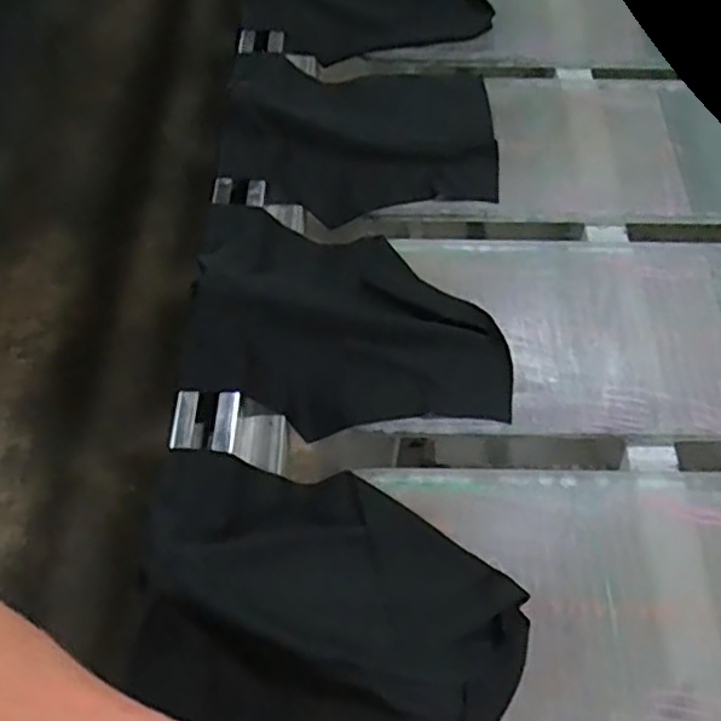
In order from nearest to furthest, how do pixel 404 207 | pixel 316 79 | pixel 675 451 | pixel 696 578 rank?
pixel 696 578 < pixel 675 451 < pixel 404 207 < pixel 316 79

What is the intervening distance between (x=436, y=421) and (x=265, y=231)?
8.61 inches

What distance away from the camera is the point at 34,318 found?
1.39 meters

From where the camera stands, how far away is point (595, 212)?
2.146ft

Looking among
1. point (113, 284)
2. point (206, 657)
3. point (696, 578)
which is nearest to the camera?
point (206, 657)

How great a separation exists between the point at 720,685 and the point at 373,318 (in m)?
0.35

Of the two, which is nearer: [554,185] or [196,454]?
[196,454]

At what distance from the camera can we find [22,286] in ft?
4.58

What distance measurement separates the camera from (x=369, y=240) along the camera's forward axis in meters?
0.62

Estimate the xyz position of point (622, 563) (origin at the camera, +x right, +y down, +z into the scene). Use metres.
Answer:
(0.181, 0.140, 0.499)

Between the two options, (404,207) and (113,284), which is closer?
(404,207)

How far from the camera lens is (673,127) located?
697mm

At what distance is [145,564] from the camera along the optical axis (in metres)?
0.45

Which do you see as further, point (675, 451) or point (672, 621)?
point (675, 451)

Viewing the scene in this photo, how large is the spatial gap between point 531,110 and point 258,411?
40.5 centimetres

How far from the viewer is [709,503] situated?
20.53 inches

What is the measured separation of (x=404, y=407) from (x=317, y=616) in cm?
17.1

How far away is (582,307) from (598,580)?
22.3 centimetres

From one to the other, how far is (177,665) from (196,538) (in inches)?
3.03

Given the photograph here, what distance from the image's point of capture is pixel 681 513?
0.52 meters

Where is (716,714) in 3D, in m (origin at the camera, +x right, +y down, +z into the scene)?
(0.222, 0.220, 0.449)

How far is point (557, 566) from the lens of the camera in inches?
19.54

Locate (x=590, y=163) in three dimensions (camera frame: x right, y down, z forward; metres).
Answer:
(0.216, -0.184, 0.675)
